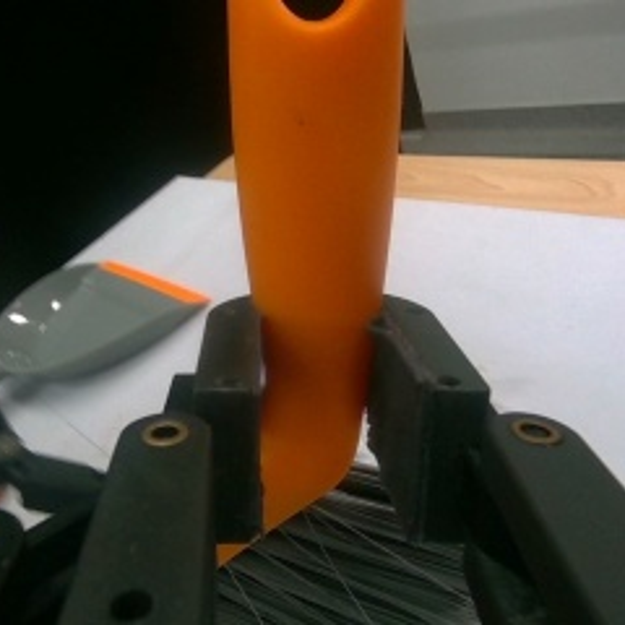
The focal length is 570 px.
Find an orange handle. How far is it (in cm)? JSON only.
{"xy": [313, 157], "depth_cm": 8.2}
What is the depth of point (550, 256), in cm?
35.0
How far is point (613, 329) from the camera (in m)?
0.292
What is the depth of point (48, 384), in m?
0.458
